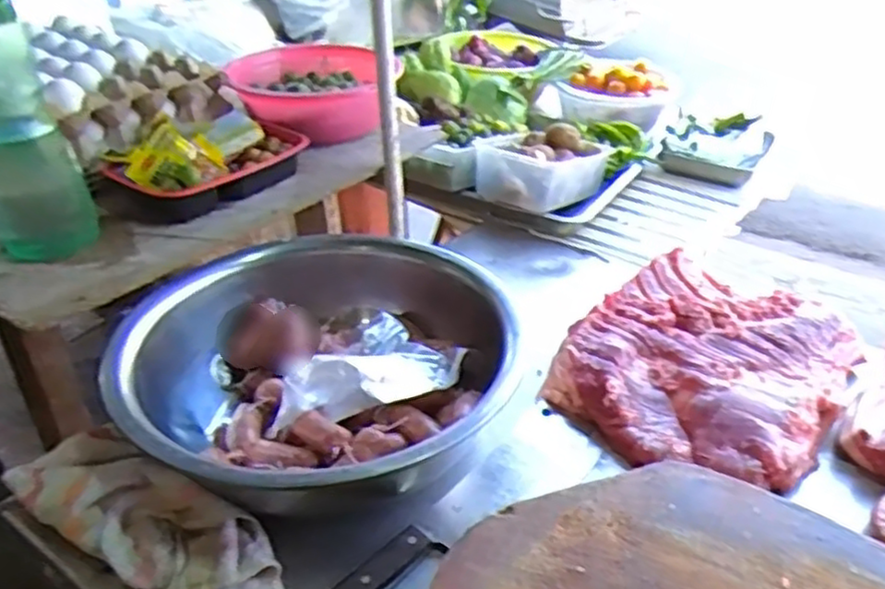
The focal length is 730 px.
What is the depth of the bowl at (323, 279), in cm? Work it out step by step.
Endpoints: (97, 374), (523, 374)
Real span ≈ 43.0 cm
Apparent span = 523 − 97 = 426 px
Depth = focal length × real span ÷ apparent span = 730 × 43.0 ÷ 426 = 73.7 cm
